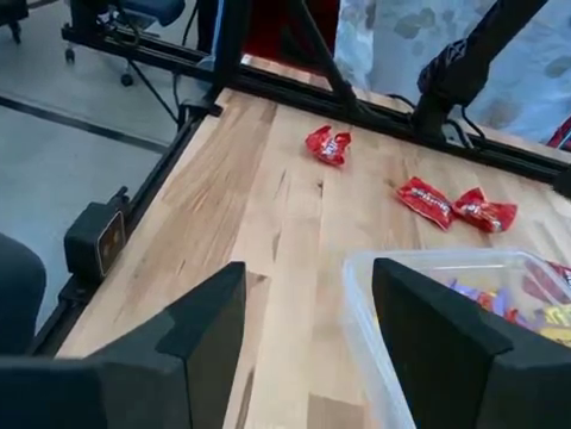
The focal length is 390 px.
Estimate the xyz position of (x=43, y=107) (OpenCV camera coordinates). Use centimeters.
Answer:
(-117.2, -51.5, 183.0)

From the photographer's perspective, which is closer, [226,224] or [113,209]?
[113,209]

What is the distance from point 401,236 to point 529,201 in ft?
0.997

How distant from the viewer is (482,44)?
0.542 meters

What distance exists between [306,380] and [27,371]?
0.293m

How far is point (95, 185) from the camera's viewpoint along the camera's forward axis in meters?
1.533

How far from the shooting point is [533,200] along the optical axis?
63.6 centimetres

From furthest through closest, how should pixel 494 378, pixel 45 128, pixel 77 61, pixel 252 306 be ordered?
pixel 77 61
pixel 45 128
pixel 252 306
pixel 494 378

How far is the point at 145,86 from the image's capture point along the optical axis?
88.16 inches

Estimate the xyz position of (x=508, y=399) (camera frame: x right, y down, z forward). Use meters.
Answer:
(0.032, 0.027, 0.056)

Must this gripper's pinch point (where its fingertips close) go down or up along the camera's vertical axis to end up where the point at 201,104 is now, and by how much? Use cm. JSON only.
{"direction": "up", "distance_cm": 18.3}

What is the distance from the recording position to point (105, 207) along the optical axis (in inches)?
12.22

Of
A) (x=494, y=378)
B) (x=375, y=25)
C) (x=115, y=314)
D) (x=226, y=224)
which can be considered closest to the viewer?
(x=494, y=378)

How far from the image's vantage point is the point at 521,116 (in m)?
1.186

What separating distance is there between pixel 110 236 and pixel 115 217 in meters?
0.016

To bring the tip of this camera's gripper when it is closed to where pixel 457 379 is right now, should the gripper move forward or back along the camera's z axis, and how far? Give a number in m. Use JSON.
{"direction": "back", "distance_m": 0.041}

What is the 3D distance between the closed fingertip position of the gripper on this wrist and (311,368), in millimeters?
226

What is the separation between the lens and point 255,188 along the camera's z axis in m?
0.464

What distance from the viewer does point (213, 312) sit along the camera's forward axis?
7.2 centimetres

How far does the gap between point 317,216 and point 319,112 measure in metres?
0.268

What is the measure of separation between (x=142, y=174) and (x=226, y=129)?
1.227 m

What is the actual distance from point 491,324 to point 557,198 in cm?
73.8

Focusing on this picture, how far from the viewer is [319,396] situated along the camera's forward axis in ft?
0.965

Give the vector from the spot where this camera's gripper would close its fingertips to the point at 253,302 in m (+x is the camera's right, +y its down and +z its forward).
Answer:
(-0.036, 0.059, 0.233)

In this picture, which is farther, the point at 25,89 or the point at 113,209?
the point at 25,89

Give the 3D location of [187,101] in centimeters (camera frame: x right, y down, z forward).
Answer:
(-14.7, -16.8, 57.5)
